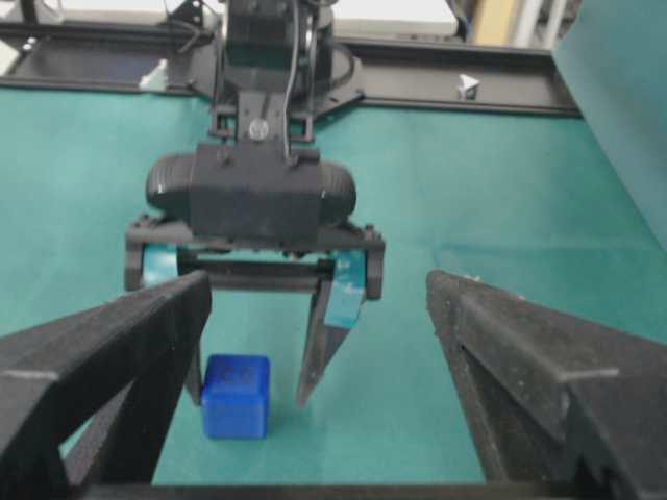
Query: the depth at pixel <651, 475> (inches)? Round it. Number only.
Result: 3
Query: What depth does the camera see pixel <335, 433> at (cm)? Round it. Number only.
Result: 43
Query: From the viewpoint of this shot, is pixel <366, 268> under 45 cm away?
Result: Yep.
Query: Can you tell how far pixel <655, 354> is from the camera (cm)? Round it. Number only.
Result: 9
